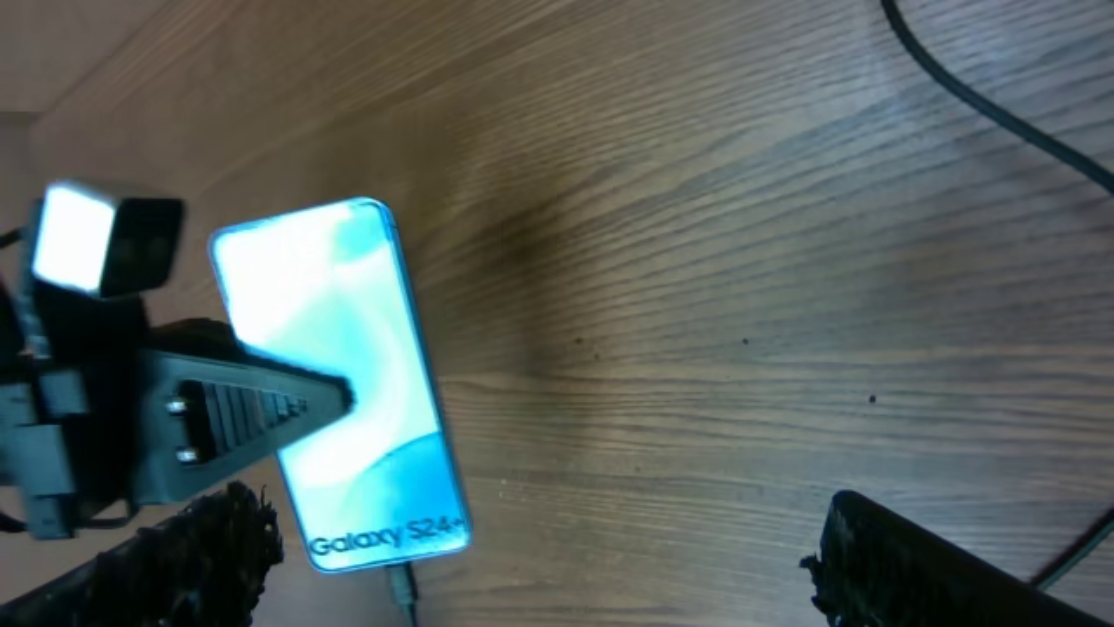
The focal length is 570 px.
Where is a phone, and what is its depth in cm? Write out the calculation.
Location: (307, 263)
Endpoints: (295, 212), (384, 563)
Size in pixels = √((384 - 295)² + (563 - 212)²) = 362 px
Actual size ≈ 15.7 cm
Depth = focal length · actual size / size in pixels = 570 · 15.7 / 362 = 24.7 cm
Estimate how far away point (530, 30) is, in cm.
33.7
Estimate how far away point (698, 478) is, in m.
0.338
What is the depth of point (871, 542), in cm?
8.1
